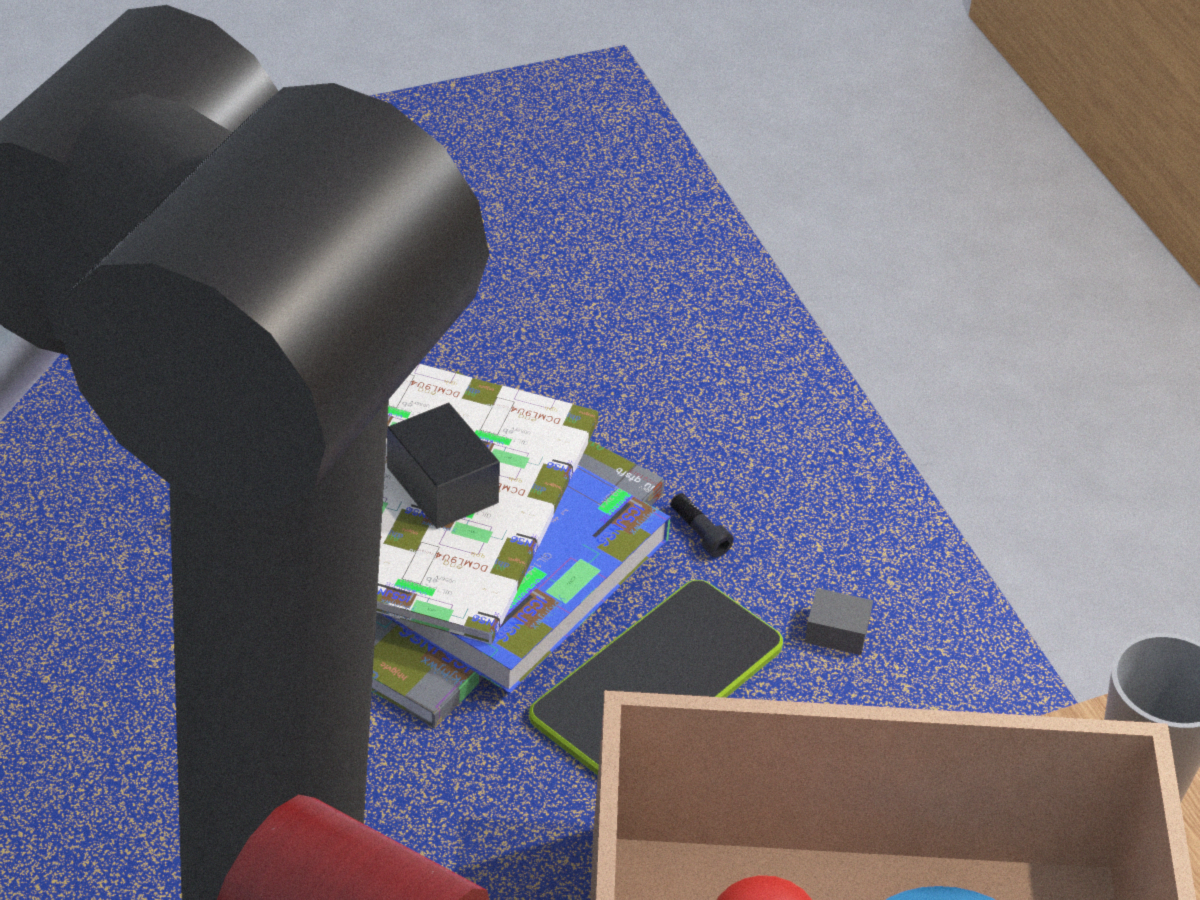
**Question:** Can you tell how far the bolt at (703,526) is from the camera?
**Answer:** Roughly 1.59 m.

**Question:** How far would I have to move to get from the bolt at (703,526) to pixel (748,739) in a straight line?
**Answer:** Roughly 0.25 m.

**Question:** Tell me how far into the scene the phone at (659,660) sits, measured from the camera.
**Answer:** Roughly 1.51 m.

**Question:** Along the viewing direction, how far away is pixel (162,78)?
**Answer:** Roughly 1.03 m.

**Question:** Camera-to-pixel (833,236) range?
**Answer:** Roughly 3.22 m.

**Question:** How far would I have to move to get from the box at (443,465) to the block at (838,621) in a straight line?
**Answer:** Roughly 0.25 m.

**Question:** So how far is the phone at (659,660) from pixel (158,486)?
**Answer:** Roughly 0.34 m.

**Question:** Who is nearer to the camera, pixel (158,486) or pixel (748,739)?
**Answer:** Pixel (748,739).

